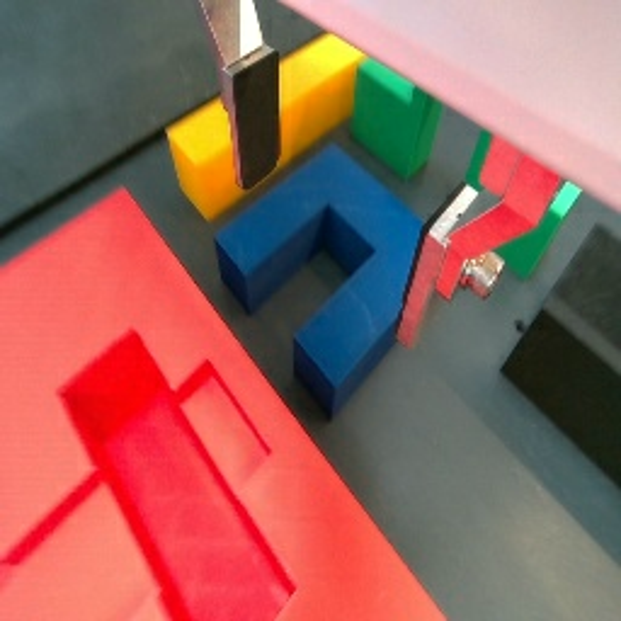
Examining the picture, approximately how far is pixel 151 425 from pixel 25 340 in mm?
63

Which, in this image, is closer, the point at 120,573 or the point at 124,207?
the point at 120,573

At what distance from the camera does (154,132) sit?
0.30 m

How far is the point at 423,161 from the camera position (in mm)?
297

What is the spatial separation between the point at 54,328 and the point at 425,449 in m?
0.18

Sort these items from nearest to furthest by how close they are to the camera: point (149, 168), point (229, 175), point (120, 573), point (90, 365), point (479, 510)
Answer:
point (120, 573)
point (90, 365)
point (479, 510)
point (229, 175)
point (149, 168)

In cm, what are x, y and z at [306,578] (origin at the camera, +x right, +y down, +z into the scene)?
(0.1, 6.5, 12.4)

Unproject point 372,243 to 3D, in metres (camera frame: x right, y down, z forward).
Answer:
(0.040, -0.030, 0.221)

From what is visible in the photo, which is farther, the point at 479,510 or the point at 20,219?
the point at 20,219

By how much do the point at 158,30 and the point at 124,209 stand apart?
161 millimetres

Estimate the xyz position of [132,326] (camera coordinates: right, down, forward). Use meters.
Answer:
(-0.074, 0.004, 0.164)

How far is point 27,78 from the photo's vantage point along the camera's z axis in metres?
0.25

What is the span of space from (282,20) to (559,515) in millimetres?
355

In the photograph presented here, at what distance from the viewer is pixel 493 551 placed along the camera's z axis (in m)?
0.18

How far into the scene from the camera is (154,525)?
172mm

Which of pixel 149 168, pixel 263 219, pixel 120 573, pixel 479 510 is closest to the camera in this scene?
pixel 120 573

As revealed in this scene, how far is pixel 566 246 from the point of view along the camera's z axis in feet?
0.87

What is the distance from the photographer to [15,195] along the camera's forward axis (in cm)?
25.4

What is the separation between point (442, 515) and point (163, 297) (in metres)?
0.15

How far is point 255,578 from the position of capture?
0.16m

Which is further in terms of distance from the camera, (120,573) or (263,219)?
(263,219)

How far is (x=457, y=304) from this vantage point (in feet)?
0.79

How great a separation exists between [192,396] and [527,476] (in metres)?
0.17
